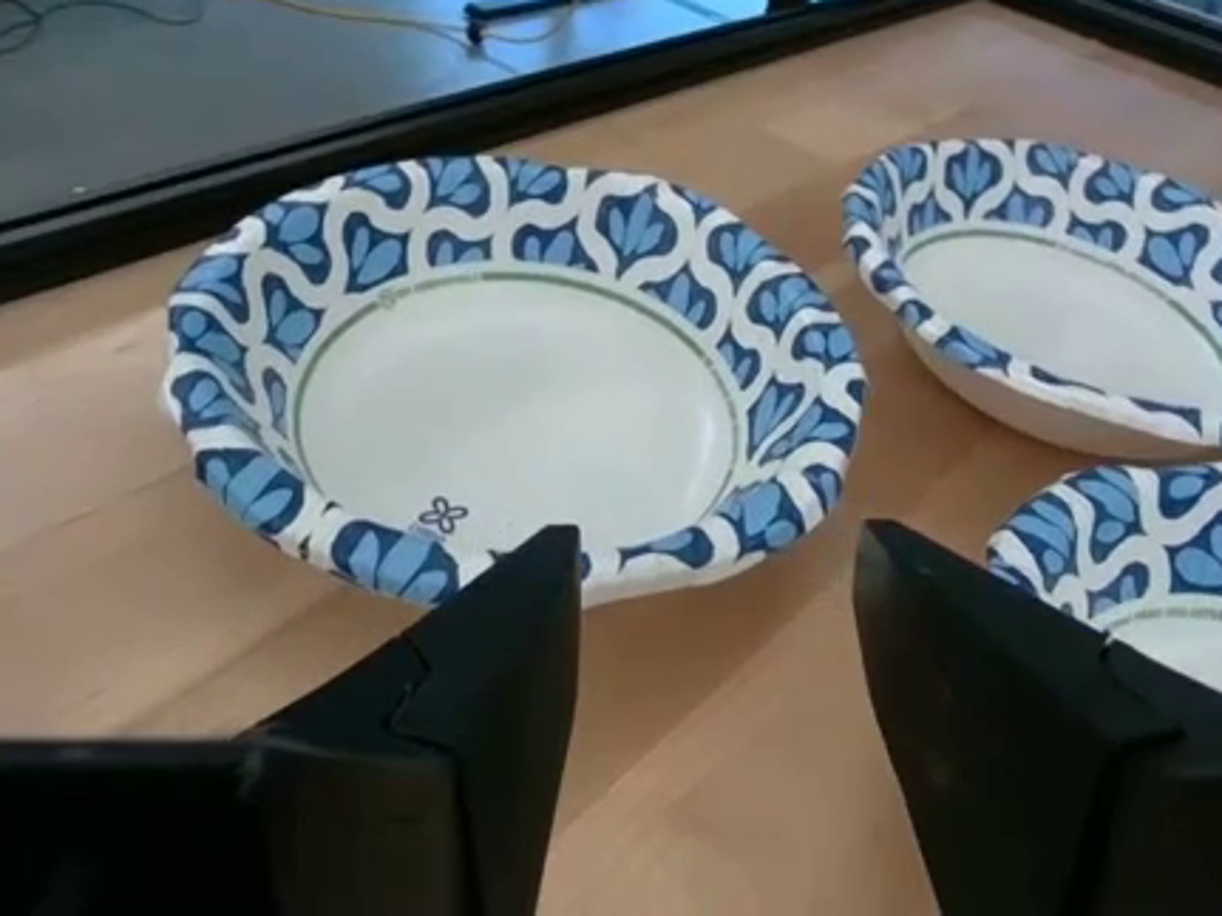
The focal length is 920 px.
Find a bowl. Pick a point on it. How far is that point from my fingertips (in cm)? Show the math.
Where the fingertips would meet: pixel (705, 577), depth: about 11.0 cm
Bowl: pixel (503, 347), depth: about 28.6 cm
Forward = object depth - fingertip depth = 28.6 - 11.0 = 17.6 cm
Right of the fingertips: about -4.7 cm
Down from the fingertips: about -4.1 cm
Distance = sqrt(forward^2 + right^2 + down^2) = sqrt(17.6^2 + (-4.7)^2 + (-4.1)^2) = 18.7 cm
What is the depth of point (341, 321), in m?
0.274
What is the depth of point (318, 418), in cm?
25.2
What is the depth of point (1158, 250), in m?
0.359
